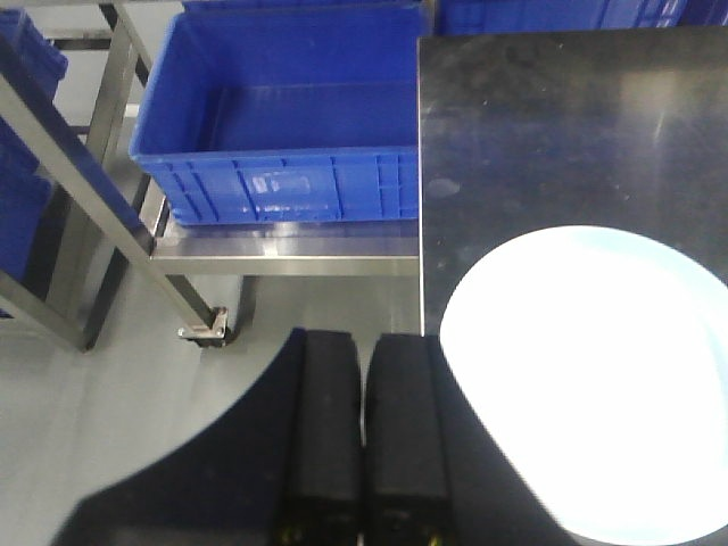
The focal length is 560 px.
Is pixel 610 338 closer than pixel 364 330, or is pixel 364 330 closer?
pixel 610 338

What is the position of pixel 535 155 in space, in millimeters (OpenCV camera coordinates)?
(139, -70, 430)

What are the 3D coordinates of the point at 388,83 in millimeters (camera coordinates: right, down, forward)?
(68, -305, 1053)

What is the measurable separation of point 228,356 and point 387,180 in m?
0.642

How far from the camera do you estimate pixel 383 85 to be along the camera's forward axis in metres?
1.054

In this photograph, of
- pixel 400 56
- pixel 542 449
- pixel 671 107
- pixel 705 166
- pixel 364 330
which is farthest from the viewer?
pixel 364 330

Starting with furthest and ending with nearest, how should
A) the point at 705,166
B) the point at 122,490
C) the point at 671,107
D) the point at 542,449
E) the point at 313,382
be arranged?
the point at 671,107 → the point at 705,166 → the point at 542,449 → the point at 313,382 → the point at 122,490

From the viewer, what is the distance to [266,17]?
95.3cm

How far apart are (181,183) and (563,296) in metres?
0.624

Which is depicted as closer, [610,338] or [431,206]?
[610,338]

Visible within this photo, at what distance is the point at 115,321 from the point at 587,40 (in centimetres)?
118.1

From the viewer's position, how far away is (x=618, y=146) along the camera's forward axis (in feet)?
1.399

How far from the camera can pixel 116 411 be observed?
1209mm

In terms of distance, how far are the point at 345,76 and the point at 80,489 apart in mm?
958

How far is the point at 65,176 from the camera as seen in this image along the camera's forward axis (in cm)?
71.3

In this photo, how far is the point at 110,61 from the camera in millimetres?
1352

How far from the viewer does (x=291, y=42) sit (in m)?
0.993

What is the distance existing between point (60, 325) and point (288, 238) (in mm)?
633

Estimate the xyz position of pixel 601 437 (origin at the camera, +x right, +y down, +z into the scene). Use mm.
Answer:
(139, 107, 318)

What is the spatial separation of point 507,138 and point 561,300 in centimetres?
14.2

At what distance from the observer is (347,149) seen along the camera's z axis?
0.758 meters

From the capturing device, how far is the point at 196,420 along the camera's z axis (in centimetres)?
117.6

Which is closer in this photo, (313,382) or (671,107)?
(313,382)
